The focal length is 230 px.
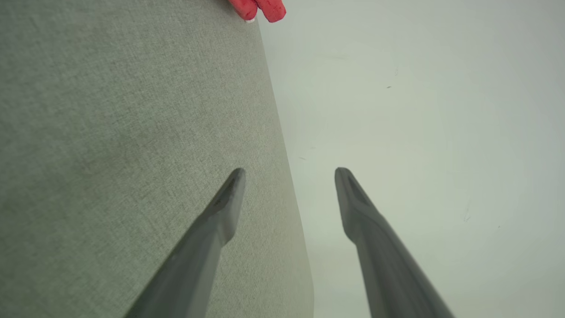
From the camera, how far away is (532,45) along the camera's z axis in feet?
1.46

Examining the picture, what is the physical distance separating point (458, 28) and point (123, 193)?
640mm

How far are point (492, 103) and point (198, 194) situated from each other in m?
0.69

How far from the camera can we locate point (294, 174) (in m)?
0.69

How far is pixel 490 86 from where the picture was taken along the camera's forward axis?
0.50 metres

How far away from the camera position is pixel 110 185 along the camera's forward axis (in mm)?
113

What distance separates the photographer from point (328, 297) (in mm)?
1012

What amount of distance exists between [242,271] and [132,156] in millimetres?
164

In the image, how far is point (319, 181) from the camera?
27.37 inches

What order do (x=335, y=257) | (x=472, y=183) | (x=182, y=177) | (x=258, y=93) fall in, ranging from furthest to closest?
(x=335, y=257) > (x=472, y=183) > (x=258, y=93) > (x=182, y=177)

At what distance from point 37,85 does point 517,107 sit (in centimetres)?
80.8

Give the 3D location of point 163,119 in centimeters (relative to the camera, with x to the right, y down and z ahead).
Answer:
(-7.6, -2.5, 14.3)

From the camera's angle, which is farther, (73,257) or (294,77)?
(294,77)

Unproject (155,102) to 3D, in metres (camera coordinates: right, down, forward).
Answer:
(-0.079, -0.035, 0.138)

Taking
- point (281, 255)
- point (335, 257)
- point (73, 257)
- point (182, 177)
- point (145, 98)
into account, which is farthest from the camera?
point (335, 257)

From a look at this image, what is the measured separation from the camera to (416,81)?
51.4 cm

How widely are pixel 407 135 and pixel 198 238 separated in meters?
0.63

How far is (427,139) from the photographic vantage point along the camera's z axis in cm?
58.2

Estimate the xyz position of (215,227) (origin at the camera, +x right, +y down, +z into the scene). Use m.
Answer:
(-0.022, 0.023, 0.075)

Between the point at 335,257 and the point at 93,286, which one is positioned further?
the point at 335,257

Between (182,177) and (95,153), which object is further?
(182,177)

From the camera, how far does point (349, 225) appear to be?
0.09 meters

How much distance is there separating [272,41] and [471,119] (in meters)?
0.53
